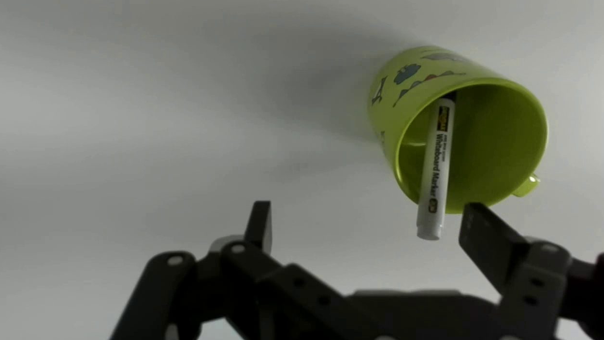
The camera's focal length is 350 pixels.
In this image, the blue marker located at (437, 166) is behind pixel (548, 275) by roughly 11.7 cm.
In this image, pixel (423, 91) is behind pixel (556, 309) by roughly 11.1 cm.
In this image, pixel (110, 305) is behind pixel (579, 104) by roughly 11.1 cm.
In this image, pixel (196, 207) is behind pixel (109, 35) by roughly 7.5 cm.
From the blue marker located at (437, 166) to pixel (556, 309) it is 13.5 cm.
